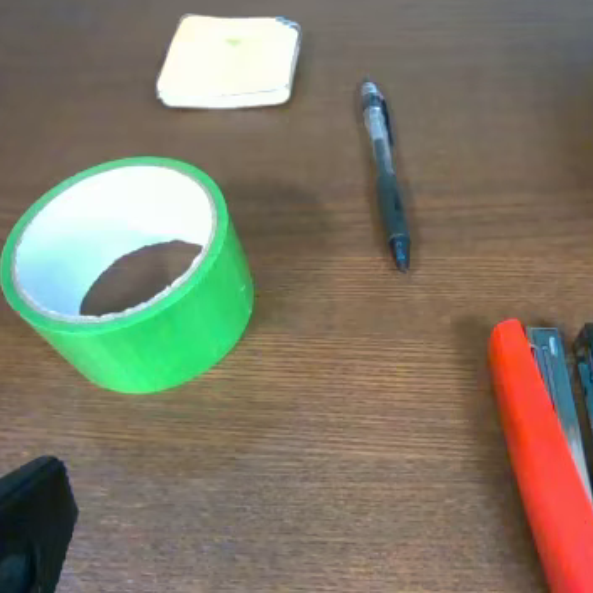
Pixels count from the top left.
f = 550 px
Operator: To drag the green tape roll toward the centre of the photo, which way should it be pulled, left or right?
Robot: Right.
Operator: If the green tape roll swapped spots with whatever lies at the centre of the frame, would the centre item head left or right?
Robot: Left.
